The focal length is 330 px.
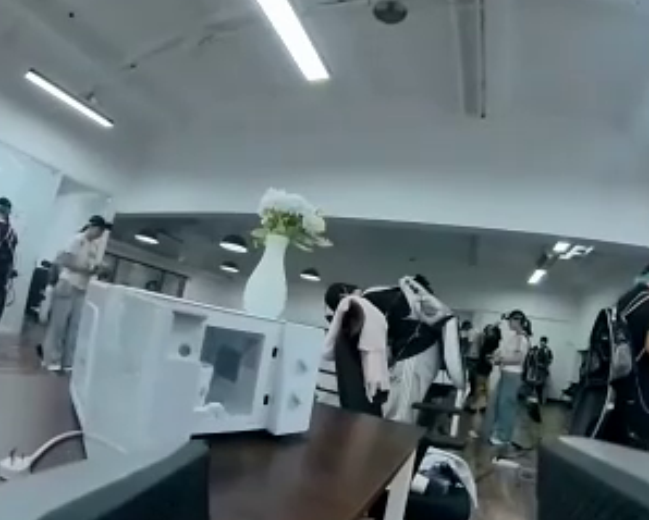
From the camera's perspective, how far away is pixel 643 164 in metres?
2.243

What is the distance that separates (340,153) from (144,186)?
3345 millimetres

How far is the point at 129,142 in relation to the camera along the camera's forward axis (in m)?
5.314

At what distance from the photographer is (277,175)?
3953 mm

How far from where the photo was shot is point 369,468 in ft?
1.874

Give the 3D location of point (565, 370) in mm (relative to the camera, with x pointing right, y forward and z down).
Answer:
(3401, 3756, 1585)

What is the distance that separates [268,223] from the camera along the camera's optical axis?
831 millimetres

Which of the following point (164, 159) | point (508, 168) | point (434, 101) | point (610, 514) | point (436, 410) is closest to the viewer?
point (610, 514)

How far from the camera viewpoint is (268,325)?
2.286 ft

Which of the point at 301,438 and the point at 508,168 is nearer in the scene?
the point at 301,438

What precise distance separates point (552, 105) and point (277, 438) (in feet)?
11.930

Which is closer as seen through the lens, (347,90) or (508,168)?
(508,168)

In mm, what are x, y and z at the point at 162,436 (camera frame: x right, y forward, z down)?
(-114, 201, 117)

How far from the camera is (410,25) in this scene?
8.221ft

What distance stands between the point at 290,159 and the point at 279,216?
329.2 centimetres

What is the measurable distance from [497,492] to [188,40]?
208.32 inches

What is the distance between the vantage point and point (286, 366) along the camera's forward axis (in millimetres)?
685

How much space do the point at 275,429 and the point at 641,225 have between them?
3364 millimetres

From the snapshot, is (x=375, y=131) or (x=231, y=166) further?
(x=231, y=166)

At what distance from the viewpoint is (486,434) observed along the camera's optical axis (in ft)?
10.325

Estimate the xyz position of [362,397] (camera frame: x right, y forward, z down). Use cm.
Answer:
(14.7, 128.8, 57.0)

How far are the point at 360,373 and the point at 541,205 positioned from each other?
2459 millimetres

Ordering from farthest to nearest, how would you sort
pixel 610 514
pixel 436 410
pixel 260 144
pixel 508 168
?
pixel 260 144, pixel 508 168, pixel 436 410, pixel 610 514
